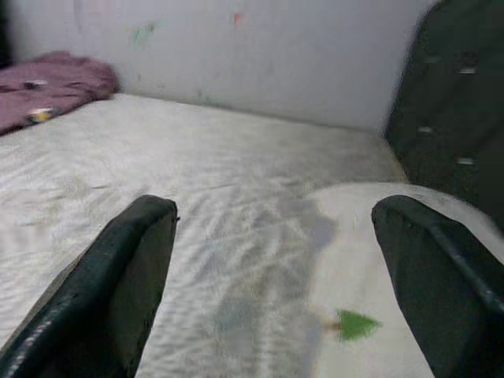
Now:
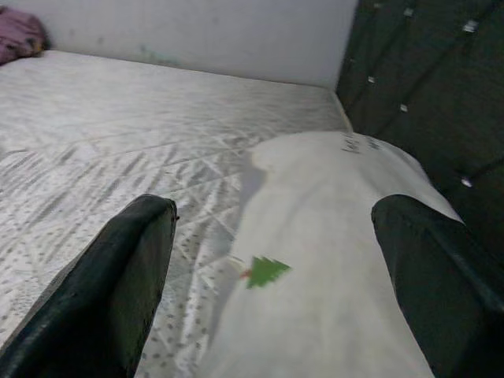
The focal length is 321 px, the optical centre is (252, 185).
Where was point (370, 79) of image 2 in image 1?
[426, 129]
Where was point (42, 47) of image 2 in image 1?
[114, 91]
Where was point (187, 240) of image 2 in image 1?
[255, 283]
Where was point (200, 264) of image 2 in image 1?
[271, 309]
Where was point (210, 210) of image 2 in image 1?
[276, 254]
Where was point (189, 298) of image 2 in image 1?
[262, 343]
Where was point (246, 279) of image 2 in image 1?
[337, 331]
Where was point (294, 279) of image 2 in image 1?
[387, 336]
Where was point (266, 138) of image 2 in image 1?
[322, 184]
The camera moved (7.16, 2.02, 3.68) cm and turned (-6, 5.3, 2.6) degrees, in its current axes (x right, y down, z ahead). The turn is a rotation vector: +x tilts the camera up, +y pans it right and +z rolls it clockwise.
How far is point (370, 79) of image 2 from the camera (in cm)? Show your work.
In image 1: (426, 129)
Lens distortion: small
Corrected for the turn = (426, 129) rotated by (6, -5.3, -2.6) degrees = (390, 90)
Parallax in x = 390 - 370 = 20 px
Pixels from centre = 390 - 252 = 138 px
Depth = (focal length × move right - pixels from centre × move ahead) / parallax = (321 × 7.16 - 138 × 3.68) / 20 = (2298.36 - 507.84) / 20 = 1790.52 / 20 = 89.5 cm
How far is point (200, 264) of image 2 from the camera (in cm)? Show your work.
In image 1: (271, 309)
Lens distortion: small
Corrected for the turn = (271, 309) rotated by (6, -5.3, -2.6) degrees = (246, 271)
Parallax in x = 246 - 200 = 46 px
Pixels from centre = 246 - 252 = -6 px
Depth = (focal length × move right - pixels from centre × move ahead) / parallax = (321 × 7.16 - (-6) × 3.68) / 46 = (2298.36 - (-22.08)) / 46 = 2320.44 / 46 = 50.4 cm
